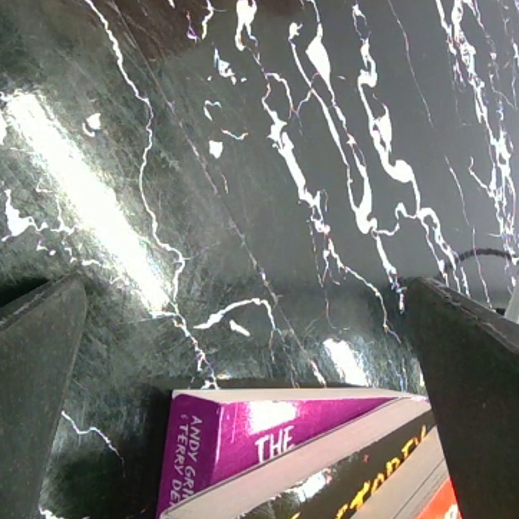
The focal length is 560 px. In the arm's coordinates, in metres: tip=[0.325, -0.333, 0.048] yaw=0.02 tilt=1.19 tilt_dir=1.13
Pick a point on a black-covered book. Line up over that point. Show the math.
Black-covered book: at (277, 511)
Where the gripper would land: (156, 292)
Error right in the picture ≈ 0.012 m
Error up in the picture ≈ -0.058 m
Picture right, in the arm's axes = (cos(yaw), sin(yaw)) = (cos(0.02), sin(0.02)) = (1.000, 0.020)
Picture up, in the arm's axes = (-sin(yaw), cos(yaw)) = (-0.020, 1.000)
Move = error right × picture right + error up × picture up = 0.012 × (1.000, 0.020) + (-0.058) × (-0.020, 1.000) = (0.013, -0.058) m
Target = tip + move = (0.325, -0.333) + (0.013, -0.058) = (0.338, -0.391) m
Length of the move = √(0.013² + (-0.058)²) = 0.059 m
Lined up to begin with (within 0.02 m)? 0.059 ≥ 0.02, so no
